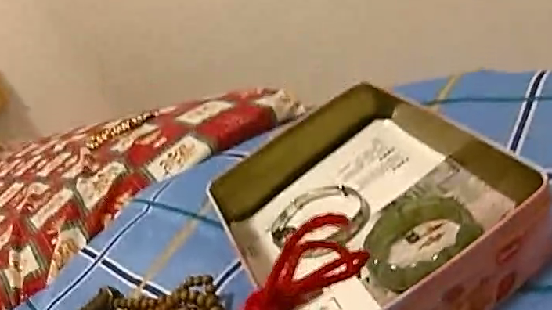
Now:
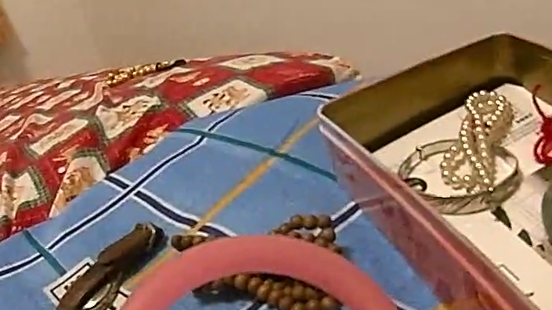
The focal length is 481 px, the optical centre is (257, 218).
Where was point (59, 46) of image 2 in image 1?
[60, 94]
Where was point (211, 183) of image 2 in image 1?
[152, 247]
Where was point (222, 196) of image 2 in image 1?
[160, 257]
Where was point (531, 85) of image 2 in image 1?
[396, 121]
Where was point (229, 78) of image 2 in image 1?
[182, 135]
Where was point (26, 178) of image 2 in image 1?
[28, 251]
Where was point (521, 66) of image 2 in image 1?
[384, 108]
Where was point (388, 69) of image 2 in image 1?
[364, 70]
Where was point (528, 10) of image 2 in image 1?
out of view
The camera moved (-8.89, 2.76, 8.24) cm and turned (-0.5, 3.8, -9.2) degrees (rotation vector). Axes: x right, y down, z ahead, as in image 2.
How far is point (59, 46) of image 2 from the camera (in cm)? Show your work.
In image 1: (60, 94)
Lens distortion: too large to triangulate
Depth by eye ≈ 212.2 cm
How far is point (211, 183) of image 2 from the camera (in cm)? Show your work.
In image 1: (152, 247)
Lens distortion: small
Corrected for the turn = (152, 247) rotated by (0.5, -3.8, 9.2) degrees = (115, 223)
Disparity in x = 115 - 211 = -96 px
Pixels from centre = 115 - 257 = -142 px
Depth = (focal length · move right - pixels from centre · move ahead) / disparity = (481 · (-8.89) - (-142) · 8.24) / (-96) = (-4276.09 - (-1170.08)) / (-96) = -3106.01 / (-96) = 32.4 cm
